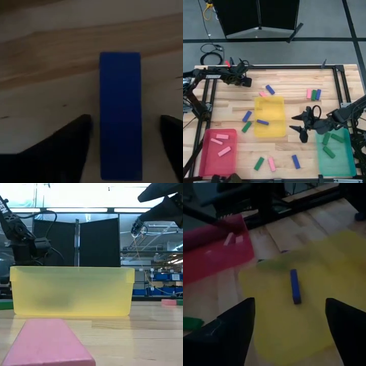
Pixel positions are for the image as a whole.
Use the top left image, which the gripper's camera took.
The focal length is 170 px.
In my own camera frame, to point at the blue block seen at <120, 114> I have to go up.
